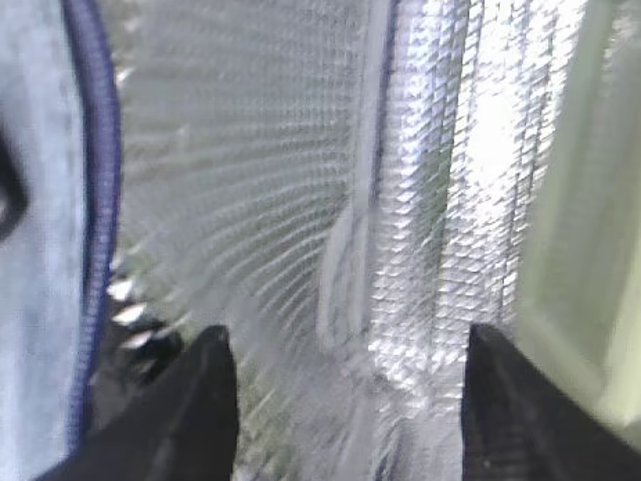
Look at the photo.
> how about the surface at x=474, y=419, is it farther than 7cm from the camera
Return a boolean.
True
> closer to camera: the surface at x=194, y=373 or the surface at x=78, y=480?
The surface at x=78, y=480.
> Estimate the distance from the camera to the surface at x=528, y=374.
9.7cm.
> Pick the nearer of the surface at x=496, y=368 and the surface at x=605, y=466.
The surface at x=605, y=466.
> Find the depth of the surface at x=529, y=404.
8.9cm.
> Measure how far the surface at x=605, y=466 and the surface at x=529, y=404 are from each other.
1.5cm.
> The surface at x=194, y=373 and the surface at x=474, y=419: distance?
4.4cm.
